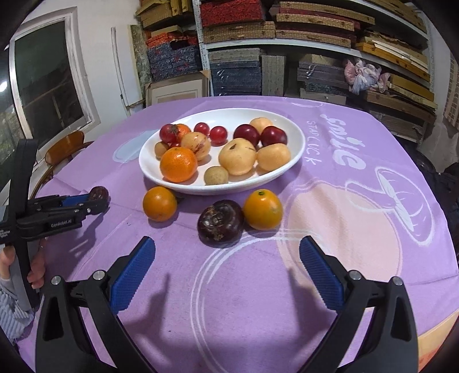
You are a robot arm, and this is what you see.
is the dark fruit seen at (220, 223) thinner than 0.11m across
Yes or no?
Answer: yes
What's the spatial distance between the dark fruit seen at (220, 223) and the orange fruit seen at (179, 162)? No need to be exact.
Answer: 0.09m
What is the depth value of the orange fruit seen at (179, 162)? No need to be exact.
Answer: 0.20m
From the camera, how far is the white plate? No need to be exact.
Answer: 0.35m
